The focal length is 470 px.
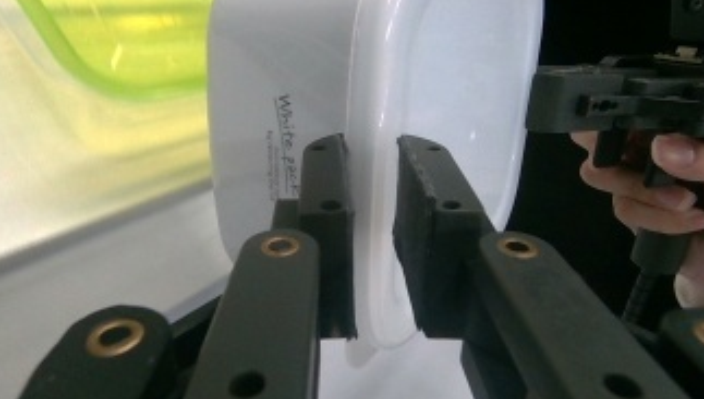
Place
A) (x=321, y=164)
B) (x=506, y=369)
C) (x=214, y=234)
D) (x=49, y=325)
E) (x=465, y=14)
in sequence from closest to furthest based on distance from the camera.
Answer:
(x=506, y=369), (x=321, y=164), (x=465, y=14), (x=49, y=325), (x=214, y=234)

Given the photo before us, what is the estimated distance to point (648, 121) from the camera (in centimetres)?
20.2

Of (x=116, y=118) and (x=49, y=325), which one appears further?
(x=116, y=118)

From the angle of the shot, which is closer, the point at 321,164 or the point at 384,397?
the point at 321,164

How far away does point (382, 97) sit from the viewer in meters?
0.112

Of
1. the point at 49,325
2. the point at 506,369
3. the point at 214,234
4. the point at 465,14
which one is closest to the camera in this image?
the point at 506,369

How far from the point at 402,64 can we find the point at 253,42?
6.2 centimetres

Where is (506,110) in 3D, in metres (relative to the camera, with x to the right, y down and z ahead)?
(0.063, -0.037, 0.194)

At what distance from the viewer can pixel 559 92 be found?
0.191 metres

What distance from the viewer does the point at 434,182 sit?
0.297 ft

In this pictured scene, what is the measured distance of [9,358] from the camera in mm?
288

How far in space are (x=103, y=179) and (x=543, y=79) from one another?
0.347m

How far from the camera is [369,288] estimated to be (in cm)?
13.0

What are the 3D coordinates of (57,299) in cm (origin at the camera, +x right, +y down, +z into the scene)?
(-20.3, 6.9, 32.1)

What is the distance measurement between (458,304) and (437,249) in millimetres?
12

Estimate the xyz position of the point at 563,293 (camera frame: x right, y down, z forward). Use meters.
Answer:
(0.029, 0.013, 0.066)

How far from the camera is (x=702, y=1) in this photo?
0.231m

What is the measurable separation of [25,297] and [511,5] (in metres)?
0.339

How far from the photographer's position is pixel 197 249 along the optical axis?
0.399 m

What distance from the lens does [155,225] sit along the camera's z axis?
1.283 feet

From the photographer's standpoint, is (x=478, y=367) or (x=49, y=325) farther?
(x=49, y=325)

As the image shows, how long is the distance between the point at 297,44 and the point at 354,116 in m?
0.039

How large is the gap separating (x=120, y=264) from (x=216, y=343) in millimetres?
343
